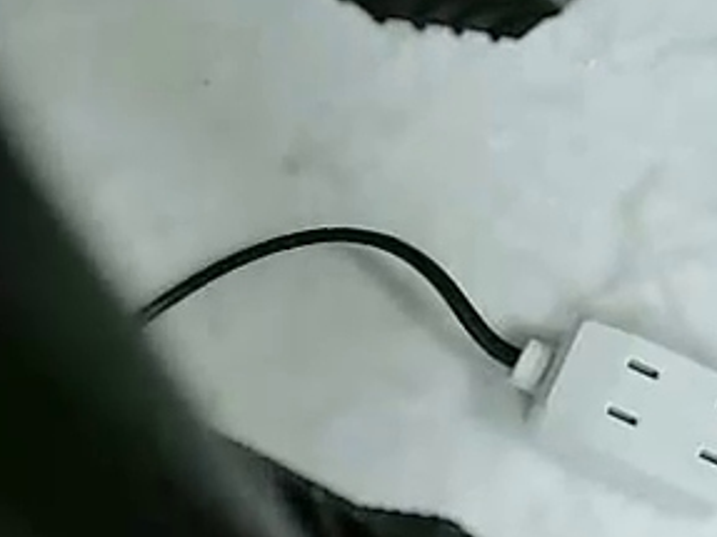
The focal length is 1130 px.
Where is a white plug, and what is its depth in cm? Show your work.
Position in the image: (650, 418)
Opposite edges: (618, 486), (674, 355)
Span in pixels = sqrt((674 - 618)^2 + (486 - 355)^2) = 142 px
Actual span: about 3.3 cm
Depth = focal length * actual span / span in pixels = 1130 * 3.3 / 142 = 26.3 cm
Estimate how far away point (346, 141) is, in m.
0.28
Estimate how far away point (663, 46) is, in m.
0.31
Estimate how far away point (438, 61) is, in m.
0.30
